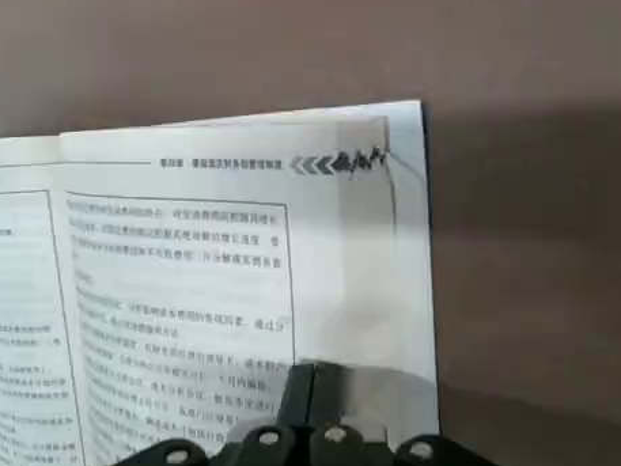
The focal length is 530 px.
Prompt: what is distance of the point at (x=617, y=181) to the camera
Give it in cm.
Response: Approximately 10.7 cm

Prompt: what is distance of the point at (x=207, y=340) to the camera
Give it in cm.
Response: Approximately 17.8 cm

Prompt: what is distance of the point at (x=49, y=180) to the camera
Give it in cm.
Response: Approximately 22.1 cm

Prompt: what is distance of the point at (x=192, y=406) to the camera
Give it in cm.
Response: Approximately 18.6 cm

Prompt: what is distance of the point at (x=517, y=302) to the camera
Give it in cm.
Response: Approximately 12.7 cm

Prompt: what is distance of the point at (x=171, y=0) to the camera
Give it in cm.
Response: Approximately 19.4 cm

